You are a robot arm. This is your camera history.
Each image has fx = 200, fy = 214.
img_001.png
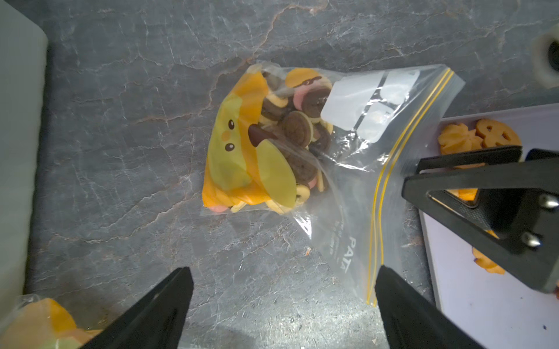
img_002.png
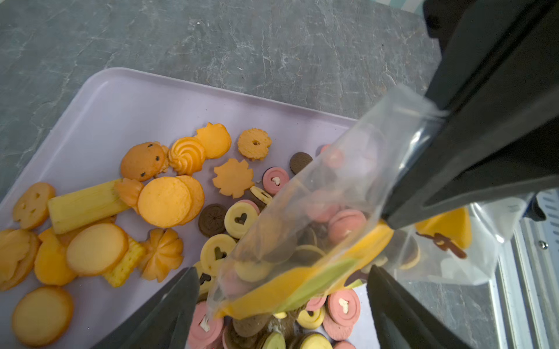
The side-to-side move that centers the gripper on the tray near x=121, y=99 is 7.9 in to the left.
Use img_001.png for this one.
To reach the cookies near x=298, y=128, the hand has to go right.
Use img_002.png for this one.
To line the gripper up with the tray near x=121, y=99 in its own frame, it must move 2.0 in up.
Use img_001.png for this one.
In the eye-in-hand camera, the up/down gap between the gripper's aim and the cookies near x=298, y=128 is 1.8 in up.
